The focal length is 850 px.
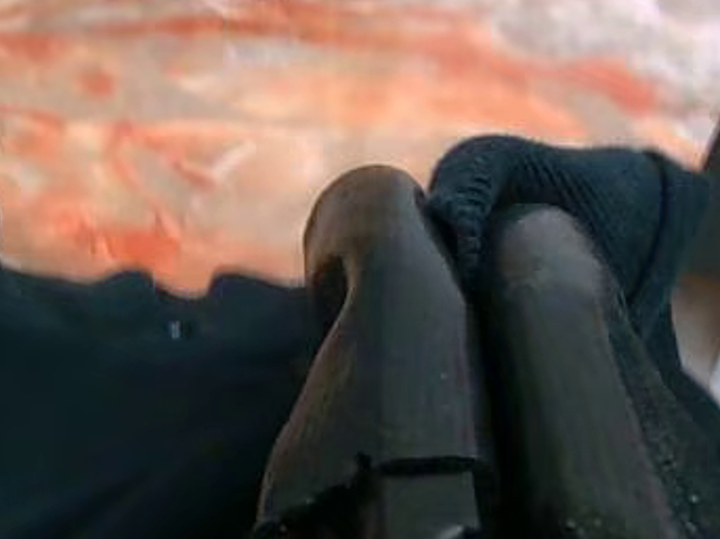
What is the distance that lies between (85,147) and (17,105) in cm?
4.6

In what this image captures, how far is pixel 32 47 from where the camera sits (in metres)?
0.392

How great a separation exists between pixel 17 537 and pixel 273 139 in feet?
0.663

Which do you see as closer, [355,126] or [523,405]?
[523,405]

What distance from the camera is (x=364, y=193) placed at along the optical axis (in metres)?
0.093

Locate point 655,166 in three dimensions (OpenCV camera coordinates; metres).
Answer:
(0.040, -0.014, 0.115)

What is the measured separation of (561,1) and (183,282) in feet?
0.991

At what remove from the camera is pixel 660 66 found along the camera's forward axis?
16.37 inches

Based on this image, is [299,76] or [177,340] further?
[299,76]

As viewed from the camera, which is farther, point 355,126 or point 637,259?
point 355,126

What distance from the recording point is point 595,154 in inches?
4.39

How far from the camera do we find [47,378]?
0.216m

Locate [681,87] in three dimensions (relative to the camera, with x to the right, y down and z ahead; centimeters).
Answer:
(15.1, -8.6, 39.9)

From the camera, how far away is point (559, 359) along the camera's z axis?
0.216 ft

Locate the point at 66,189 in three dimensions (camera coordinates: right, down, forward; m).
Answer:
(-0.105, -0.029, 0.305)

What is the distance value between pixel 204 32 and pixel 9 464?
0.882ft

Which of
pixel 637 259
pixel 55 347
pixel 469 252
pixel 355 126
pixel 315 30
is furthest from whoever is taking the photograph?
pixel 315 30

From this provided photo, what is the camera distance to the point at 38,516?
17.6 centimetres

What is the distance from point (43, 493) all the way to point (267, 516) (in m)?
0.139

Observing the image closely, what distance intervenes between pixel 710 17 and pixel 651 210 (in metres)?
0.408

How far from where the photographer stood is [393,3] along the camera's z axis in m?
0.452

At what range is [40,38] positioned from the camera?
400 millimetres

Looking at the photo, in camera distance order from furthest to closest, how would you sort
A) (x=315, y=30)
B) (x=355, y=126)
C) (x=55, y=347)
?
(x=315, y=30)
(x=355, y=126)
(x=55, y=347)
